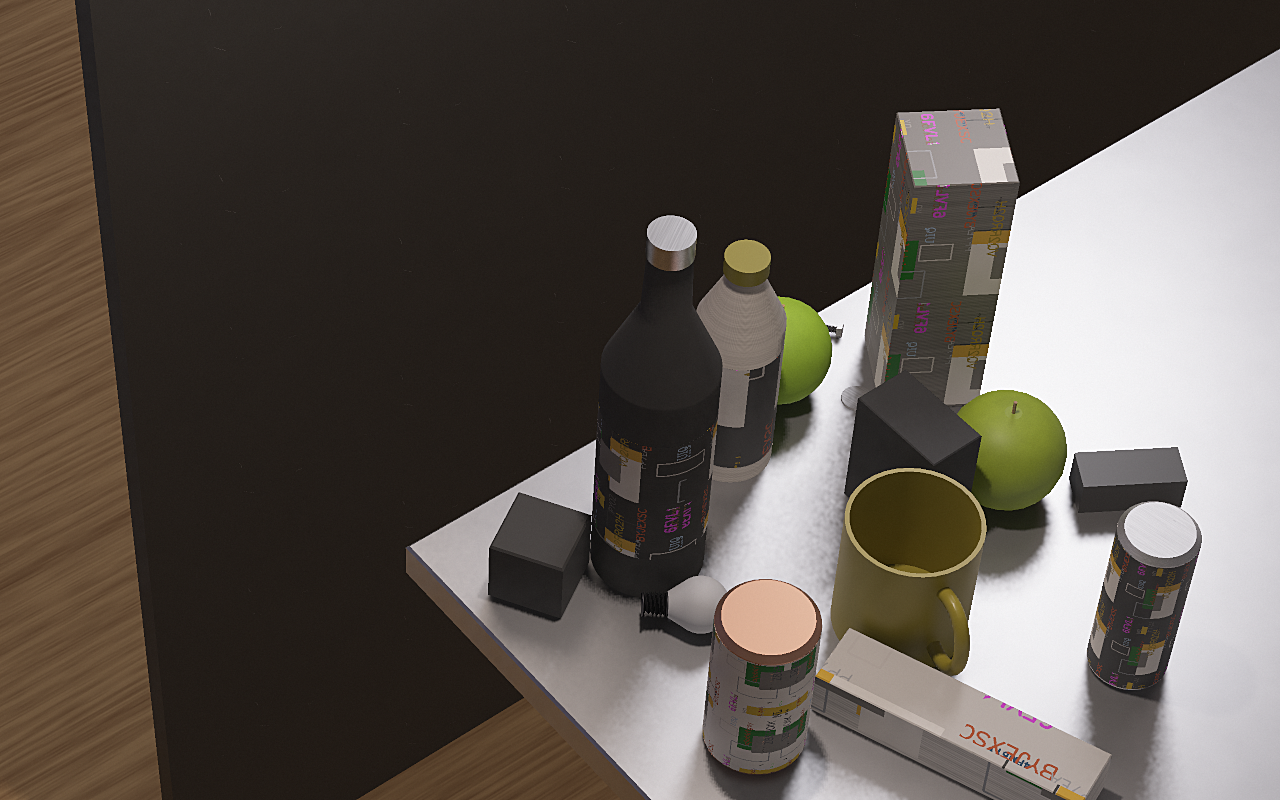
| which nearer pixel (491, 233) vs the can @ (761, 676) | the can @ (761, 676) |
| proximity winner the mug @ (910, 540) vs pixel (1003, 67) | the mug @ (910, 540) |
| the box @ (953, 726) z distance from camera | 2.0m |
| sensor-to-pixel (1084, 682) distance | 2.1m |
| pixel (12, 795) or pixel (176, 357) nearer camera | pixel (176, 357) |
